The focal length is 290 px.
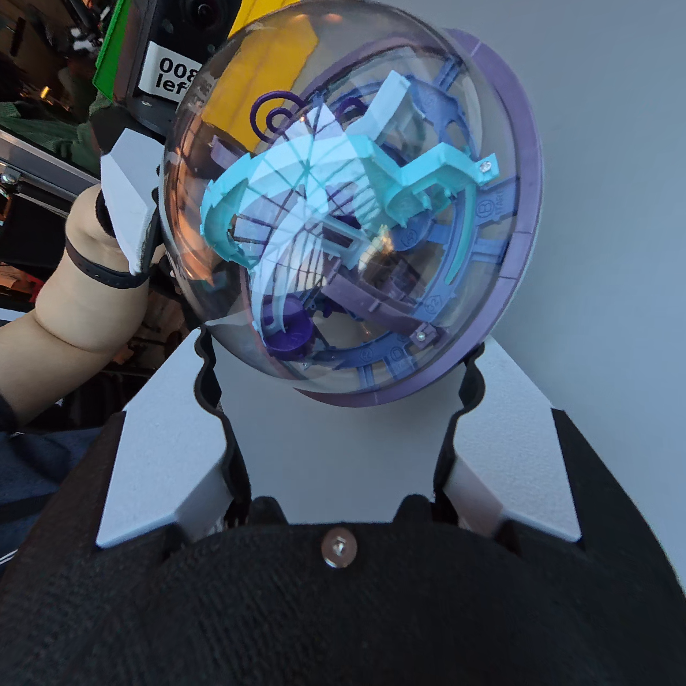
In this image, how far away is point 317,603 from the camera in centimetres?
4.4

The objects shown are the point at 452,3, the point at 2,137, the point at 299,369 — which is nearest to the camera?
the point at 299,369

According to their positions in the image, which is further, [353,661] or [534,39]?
[534,39]

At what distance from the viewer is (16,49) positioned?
367.8 centimetres

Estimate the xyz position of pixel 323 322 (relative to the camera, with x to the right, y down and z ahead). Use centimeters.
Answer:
(-0.7, -0.8, 10.9)

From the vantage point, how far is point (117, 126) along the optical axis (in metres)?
0.154

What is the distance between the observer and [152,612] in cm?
4.3

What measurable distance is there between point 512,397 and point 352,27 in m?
0.136

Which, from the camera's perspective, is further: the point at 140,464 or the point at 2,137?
the point at 2,137

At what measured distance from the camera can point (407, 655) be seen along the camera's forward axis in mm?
39

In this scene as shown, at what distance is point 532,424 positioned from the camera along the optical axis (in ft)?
0.254

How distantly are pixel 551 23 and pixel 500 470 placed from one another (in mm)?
289

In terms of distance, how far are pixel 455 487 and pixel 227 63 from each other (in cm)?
16.0

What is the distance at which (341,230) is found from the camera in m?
0.096

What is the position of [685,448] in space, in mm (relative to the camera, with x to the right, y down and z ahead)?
(143, 44, 122)

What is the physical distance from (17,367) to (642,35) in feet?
1.916

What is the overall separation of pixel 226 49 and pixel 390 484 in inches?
9.37

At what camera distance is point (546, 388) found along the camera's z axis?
0.157 metres

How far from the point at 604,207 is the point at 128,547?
0.763ft

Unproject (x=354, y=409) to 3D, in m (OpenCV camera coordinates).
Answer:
(0.009, 0.053, 0.234)

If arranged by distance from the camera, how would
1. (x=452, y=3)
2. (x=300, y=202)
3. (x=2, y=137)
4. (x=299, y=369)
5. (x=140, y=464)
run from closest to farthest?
(x=140, y=464)
(x=300, y=202)
(x=299, y=369)
(x=452, y=3)
(x=2, y=137)

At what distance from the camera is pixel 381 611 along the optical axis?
1.70 inches

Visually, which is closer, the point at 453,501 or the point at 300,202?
the point at 453,501
